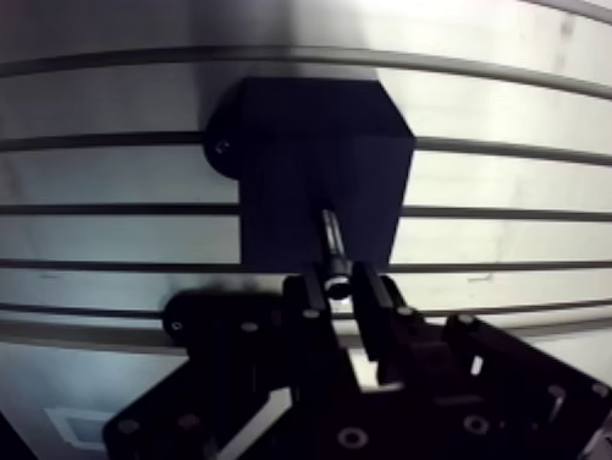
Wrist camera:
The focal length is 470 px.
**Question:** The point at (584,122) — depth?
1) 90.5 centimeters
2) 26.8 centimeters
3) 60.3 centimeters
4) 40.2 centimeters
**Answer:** 2) 26.8 centimeters

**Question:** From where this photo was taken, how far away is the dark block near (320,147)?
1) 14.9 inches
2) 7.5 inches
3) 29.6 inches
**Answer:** 2) 7.5 inches

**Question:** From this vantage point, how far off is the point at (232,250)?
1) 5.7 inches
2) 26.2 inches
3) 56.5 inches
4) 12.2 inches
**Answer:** 4) 12.2 inches

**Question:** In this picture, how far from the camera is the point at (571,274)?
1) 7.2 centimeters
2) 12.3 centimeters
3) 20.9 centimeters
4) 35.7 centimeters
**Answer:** 4) 35.7 centimeters

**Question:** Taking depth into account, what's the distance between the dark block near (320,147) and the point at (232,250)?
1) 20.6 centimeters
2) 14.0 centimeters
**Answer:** 2) 14.0 centimeters

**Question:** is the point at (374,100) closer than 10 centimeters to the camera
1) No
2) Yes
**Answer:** 1) No

